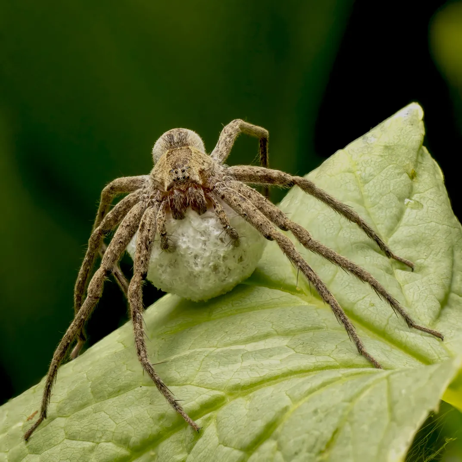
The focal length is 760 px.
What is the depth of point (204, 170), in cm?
5.2
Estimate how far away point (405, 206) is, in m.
0.052
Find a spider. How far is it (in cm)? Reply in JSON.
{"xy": [198, 197], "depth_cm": 5.1}
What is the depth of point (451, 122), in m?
0.069
